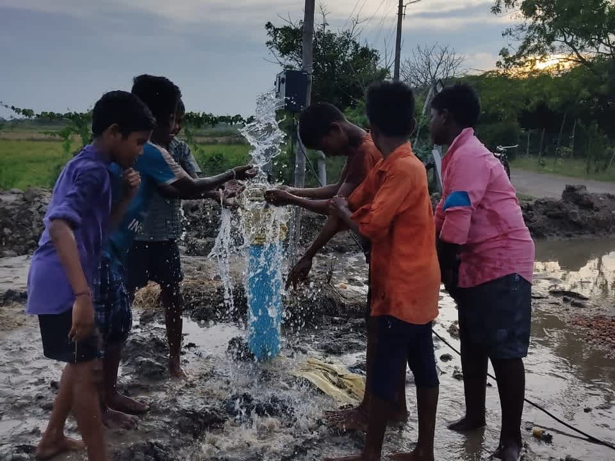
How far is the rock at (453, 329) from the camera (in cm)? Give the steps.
Endpoints: (457, 320), (457, 339)
True span ≈ 18.1 cm
Span in the image = 339 − 320 = 19 px
Focal length ≈ 550 px
Distance from the camera = focal length × true span ÷ span in the image = 550 × 18.1 ÷ 19 = 523.9 cm
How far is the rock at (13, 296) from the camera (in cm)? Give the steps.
Endpoints: (0, 298), (27, 294)
True span ≈ 28.4 cm
Span in the image = √((27 − 0)² + (298 − 294)²) = 27 px
Distance from the camera = focal length × true span ÷ span in the image = 550 × 28.4 ÷ 27 = 578.5 cm
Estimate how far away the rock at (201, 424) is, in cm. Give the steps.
Endpoints: (176, 424), (226, 420)
True span ≈ 30.1 cm
Span in the image = √((226 − 176)² + (424 − 420)²) = 50 px
Distance from the camera = focal length × true span ÷ span in the image = 550 × 30.1 ÷ 50 = 331.1 cm
